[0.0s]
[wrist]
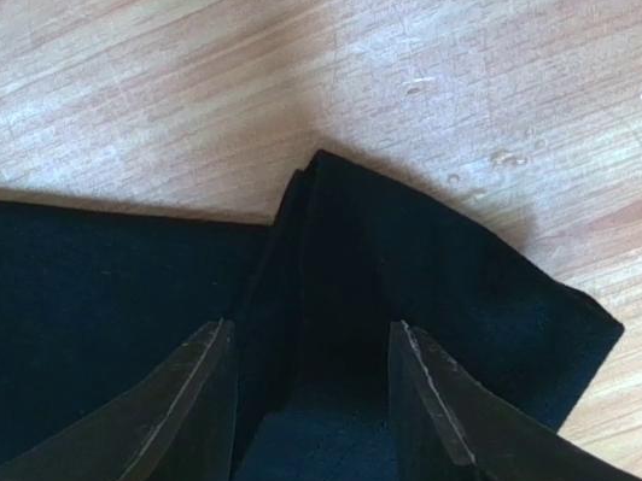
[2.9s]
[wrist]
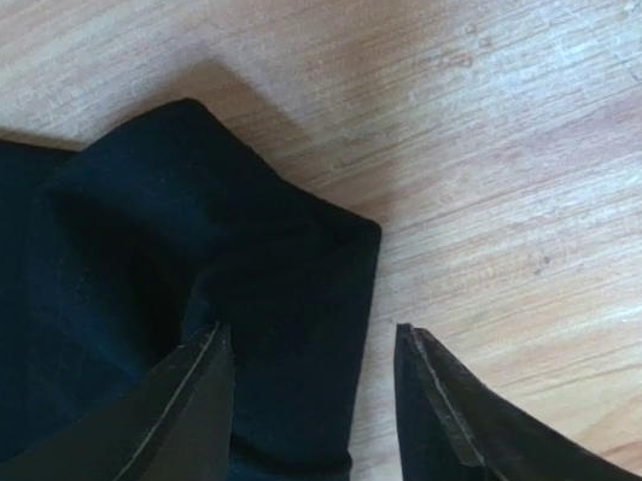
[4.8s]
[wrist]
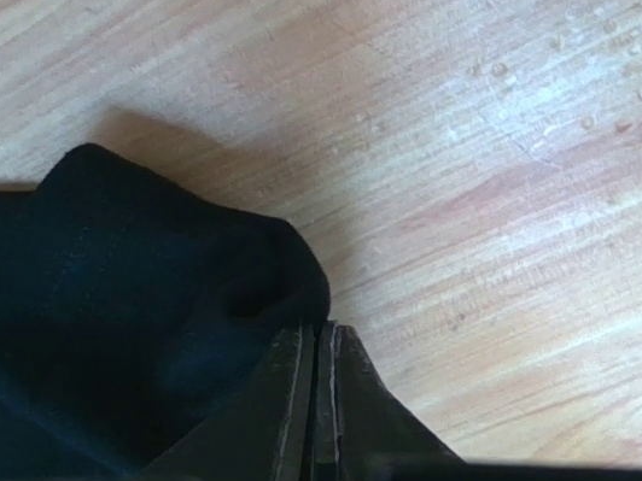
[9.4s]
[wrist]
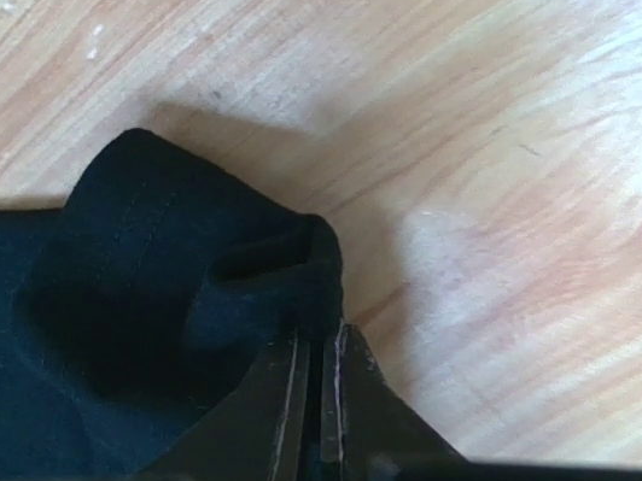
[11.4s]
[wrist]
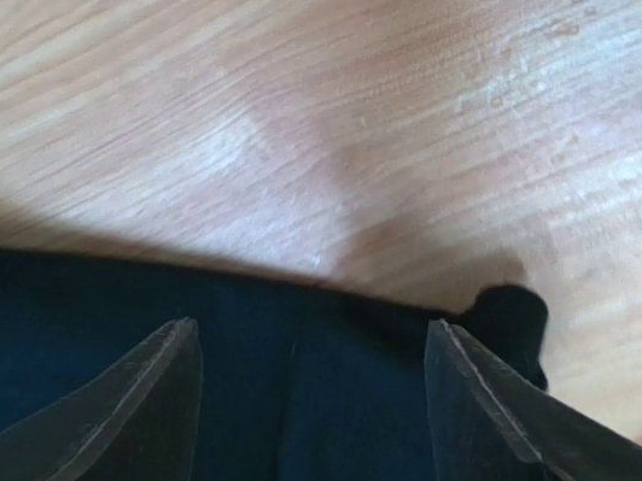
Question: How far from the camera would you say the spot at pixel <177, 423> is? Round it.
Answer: Estimated at 5 inches.

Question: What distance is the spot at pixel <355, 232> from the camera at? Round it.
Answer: Its depth is about 8 inches.

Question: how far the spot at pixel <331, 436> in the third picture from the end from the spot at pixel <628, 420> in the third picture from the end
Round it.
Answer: About 6 inches, straight-line.

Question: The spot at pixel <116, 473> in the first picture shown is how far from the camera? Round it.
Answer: Its depth is about 3 inches.

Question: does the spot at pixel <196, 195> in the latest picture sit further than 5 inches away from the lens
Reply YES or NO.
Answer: YES

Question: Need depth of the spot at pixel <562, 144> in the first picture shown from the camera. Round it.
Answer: The spot at pixel <562, 144> in the first picture shown sits about 7 inches away.

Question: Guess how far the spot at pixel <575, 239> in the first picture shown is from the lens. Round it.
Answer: Close to 8 inches.

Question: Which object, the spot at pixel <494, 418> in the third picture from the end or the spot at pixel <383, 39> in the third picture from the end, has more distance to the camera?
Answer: The spot at pixel <494, 418> in the third picture from the end is more distant.

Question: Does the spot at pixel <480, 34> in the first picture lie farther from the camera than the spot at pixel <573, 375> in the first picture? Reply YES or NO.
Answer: NO

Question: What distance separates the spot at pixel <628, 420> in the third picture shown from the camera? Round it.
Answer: The camera is 8 inches from the spot at pixel <628, 420> in the third picture shown.

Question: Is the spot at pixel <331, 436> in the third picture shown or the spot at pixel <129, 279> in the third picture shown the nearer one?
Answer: The spot at pixel <331, 436> in the third picture shown, I think.

